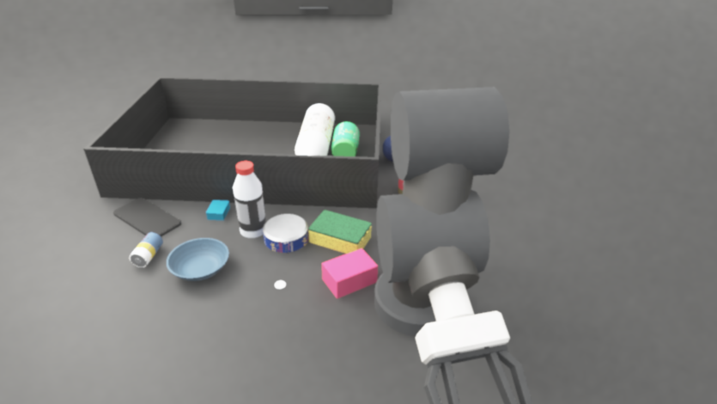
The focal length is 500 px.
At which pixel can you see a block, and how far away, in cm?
(349,272), 83.4 cm

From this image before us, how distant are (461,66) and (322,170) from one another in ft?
3.204

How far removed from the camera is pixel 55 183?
112.1cm

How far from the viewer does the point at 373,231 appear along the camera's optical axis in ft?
3.249

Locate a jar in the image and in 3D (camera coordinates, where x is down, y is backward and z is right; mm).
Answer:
[345, 140], at (-145, -1171, -30)

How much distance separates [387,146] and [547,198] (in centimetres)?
37.8

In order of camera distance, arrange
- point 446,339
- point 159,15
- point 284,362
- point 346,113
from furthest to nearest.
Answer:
point 159,15 → point 346,113 → point 284,362 → point 446,339

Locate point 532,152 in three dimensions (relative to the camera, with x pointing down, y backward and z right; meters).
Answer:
(-0.126, -1.263, 0.444)

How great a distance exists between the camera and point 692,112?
147.5cm

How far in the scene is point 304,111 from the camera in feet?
4.471

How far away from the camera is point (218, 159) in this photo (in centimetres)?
100.6

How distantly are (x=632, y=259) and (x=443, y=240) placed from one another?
1.832 ft

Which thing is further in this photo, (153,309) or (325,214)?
(325,214)

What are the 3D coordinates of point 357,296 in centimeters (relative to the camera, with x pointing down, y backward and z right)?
(16.2, -84.3, -0.1)

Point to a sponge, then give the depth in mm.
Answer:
(339, 232), 929 mm

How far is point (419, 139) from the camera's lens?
54.4cm

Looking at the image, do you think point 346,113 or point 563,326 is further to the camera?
point 346,113

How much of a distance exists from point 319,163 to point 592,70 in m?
1.247

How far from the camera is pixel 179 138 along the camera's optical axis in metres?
1.297

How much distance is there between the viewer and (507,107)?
1.491 meters
